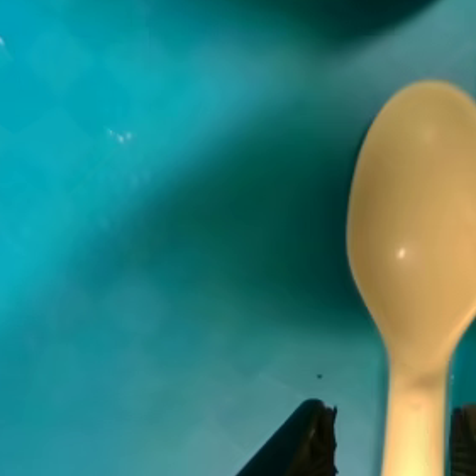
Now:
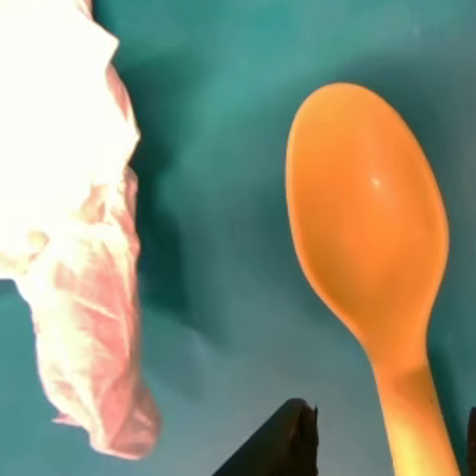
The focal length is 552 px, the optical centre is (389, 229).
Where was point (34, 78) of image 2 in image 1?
out of view
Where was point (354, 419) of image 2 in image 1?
[96, 445]
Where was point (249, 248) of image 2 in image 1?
out of view
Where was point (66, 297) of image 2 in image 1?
out of view
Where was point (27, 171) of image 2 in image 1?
out of view
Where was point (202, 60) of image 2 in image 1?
out of view
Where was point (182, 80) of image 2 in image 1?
out of view
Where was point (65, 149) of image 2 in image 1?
out of view
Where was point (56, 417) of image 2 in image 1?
out of view
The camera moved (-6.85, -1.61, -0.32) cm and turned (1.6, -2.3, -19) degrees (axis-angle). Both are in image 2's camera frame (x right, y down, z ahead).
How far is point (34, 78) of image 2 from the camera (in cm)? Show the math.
Same point in image 1: out of view, so can't triangulate
Depth ≈ 9.9 cm
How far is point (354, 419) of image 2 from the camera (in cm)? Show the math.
Same point in image 1: (96, 445)
Lens distortion: small
Corrected for the turn = (96, 445) rotated by (-1.6, 2.3, 19) degrees = (66, 355)
Parallax in x = 66 - 354 = -288 px
Pixels from centre = 66 - 389 = -323 px
Depth = (focal length * move right - pixels from centre * move ahead) / parallax = (552 * (-6.85) - (-323) * (-0.32)) / (-288) = (-3781.2 - 103.36) / (-288) = -3884.56 / (-288) = 13.5 cm
